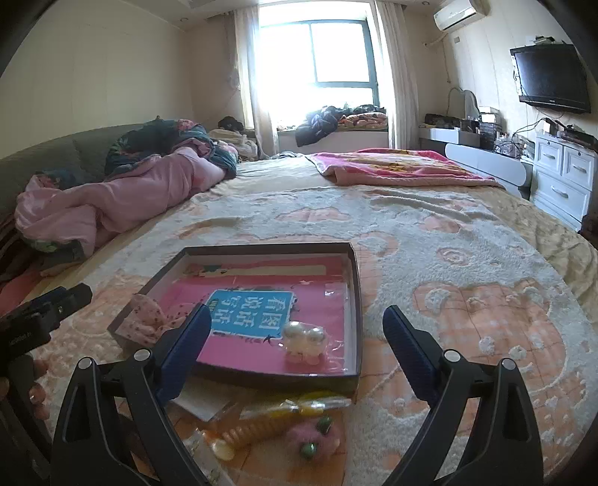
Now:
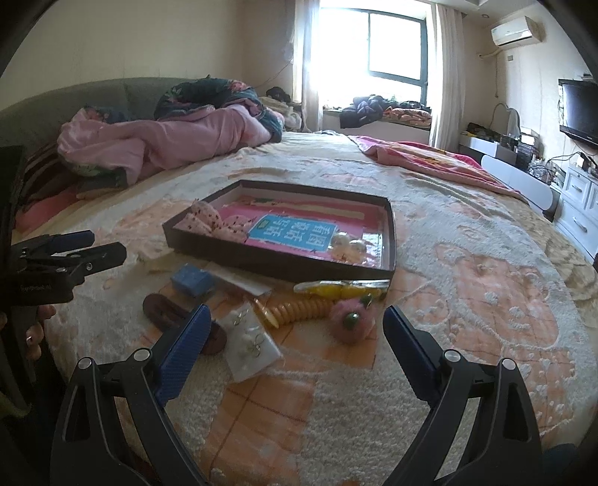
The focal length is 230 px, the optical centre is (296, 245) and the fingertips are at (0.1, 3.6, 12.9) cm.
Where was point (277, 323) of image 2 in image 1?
[231, 452]
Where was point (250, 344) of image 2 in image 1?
[207, 479]
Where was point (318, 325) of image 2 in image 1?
[279, 444]
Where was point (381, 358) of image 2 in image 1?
[351, 474]
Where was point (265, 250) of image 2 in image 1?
[209, 366]
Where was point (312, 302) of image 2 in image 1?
[266, 424]
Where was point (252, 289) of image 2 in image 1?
[202, 413]
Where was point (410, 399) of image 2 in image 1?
out of view
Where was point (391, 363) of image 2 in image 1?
[364, 477]
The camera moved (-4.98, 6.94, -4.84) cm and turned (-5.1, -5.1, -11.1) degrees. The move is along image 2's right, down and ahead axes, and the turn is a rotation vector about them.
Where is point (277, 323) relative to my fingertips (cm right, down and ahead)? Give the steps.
Same point in image 1: (231, 452)
Lens distortion: too large to triangulate
Depth by eye ≈ 18.0 cm
Right of the camera ≈ -1.6 cm
Down from the camera ≈ 6.3 cm
From the fingertips = (right, down, depth) - fingertips = (-1.6, 6.3, 18.0) - (0.1, 3.6, 12.9) = (-1.7, 2.7, 5.1) cm
Between the fingers? no
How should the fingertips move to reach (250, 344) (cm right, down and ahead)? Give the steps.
Same point in image 1: (207, 479)
Lens distortion: too large to triangulate
Depth by eye ≈ 15.6 cm
Right of the camera ≈ -3.4 cm
Down from the camera ≈ 7.3 cm
From the fingertips = (right, down, depth) - fingertips = (-3.4, 7.3, 15.6) - (0.1, 3.6, 12.9) = (-3.5, 3.7, 2.7) cm
Between the fingers? no
